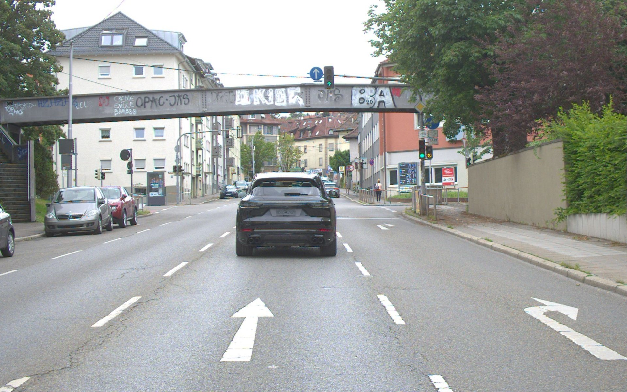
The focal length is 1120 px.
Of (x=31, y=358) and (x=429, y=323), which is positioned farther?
(x=429, y=323)

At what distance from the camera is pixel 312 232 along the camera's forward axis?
20863 millimetres

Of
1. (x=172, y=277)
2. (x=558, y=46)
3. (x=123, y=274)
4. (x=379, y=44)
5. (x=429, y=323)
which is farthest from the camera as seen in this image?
(x=379, y=44)

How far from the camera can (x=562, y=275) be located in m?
18.1

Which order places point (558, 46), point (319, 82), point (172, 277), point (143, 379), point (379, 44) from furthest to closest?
point (319, 82), point (379, 44), point (558, 46), point (172, 277), point (143, 379)

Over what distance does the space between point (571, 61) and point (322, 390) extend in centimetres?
2504

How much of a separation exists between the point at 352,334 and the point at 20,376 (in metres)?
3.64

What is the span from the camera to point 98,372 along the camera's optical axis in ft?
29.8

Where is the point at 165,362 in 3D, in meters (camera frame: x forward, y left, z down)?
(9.37, 1.23, 1.42)

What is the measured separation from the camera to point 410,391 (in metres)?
8.15

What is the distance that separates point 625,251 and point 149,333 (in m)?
12.2

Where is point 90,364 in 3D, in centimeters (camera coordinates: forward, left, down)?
(933, 184, 143)

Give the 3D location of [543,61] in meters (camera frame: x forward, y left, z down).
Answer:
(30.99, -6.43, -3.59)

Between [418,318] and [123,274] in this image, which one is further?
[123,274]

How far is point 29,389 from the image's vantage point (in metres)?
8.26

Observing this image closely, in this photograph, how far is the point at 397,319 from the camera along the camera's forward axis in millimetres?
12231

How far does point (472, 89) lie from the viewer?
3797 cm

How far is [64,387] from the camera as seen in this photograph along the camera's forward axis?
27.5 ft

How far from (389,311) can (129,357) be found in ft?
13.2

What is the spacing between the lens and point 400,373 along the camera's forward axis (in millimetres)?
8853

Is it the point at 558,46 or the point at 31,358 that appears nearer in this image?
the point at 31,358

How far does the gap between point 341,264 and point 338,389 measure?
1185 centimetres

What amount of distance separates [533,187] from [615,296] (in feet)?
57.5
